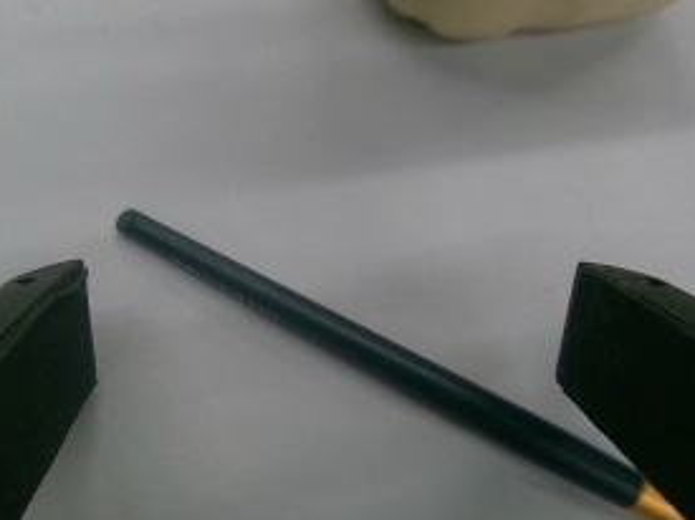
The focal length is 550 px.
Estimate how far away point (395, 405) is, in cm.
11.0
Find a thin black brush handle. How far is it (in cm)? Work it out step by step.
Pixel: (420, 377)
Endpoints: (119, 219), (637, 493)
Apparent size = √((637 − 119)² + (493 − 219)²) = 586 px
True size ≈ 11.8 cm
Distance = focal length × true size / apparent size = 550 × 11.8 / 586 = 11.1 cm
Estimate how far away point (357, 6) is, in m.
0.142
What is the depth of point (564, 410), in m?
0.112
